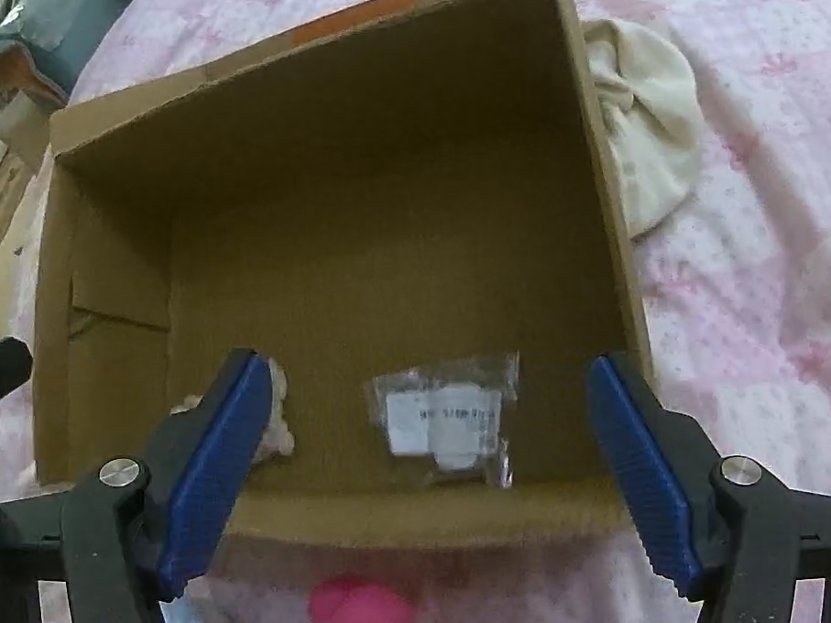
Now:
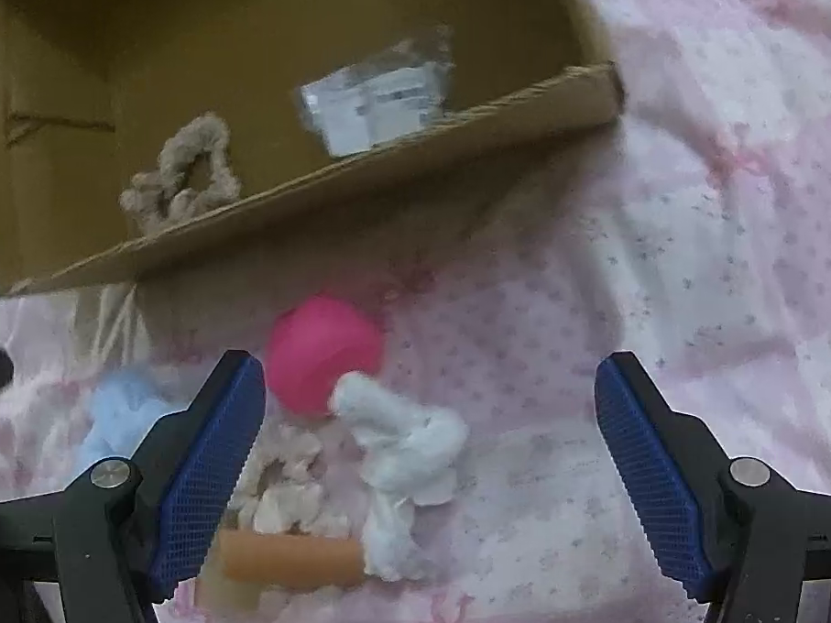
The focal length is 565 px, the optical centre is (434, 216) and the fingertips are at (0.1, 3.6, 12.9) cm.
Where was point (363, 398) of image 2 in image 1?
out of view
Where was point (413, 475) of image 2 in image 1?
out of view
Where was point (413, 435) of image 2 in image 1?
out of view
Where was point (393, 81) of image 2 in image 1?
[460, 396]
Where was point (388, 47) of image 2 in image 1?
[460, 358]
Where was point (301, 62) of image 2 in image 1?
[373, 349]
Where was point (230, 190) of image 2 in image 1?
[284, 444]
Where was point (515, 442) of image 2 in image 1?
out of view
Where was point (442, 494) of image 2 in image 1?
out of view
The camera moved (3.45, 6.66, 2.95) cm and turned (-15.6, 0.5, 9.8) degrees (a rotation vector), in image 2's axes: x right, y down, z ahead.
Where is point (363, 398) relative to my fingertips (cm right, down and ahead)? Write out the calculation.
Match in image 1: out of view, so can't triangulate
Depth by eye ≈ 15.9 cm
Right of the camera ≈ -2.1 cm
Down from the camera ≈ 5.4 cm
From the fingertips = (right, down, depth) - fingertips = (-2.1, 5.4, 15.9) - (0.1, 3.6, 12.9) = (-2.2, 1.8, 3.0) cm
If I closed now, would that point be between the fingertips? no
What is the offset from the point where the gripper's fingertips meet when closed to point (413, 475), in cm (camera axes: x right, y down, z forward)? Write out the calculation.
Match in image 1: out of view, so can't triangulate
Depth by eye ≈ 15.9 cm
Right of the camera ≈ -0.6 cm
Down from the camera ≈ 7.9 cm
From the fingertips = (right, down, depth) - fingertips = (-0.6, 7.9, 15.9) - (0.1, 3.6, 12.9) = (-0.7, 4.3, 3.0) cm
If I closed now, would that point be between the fingertips? no
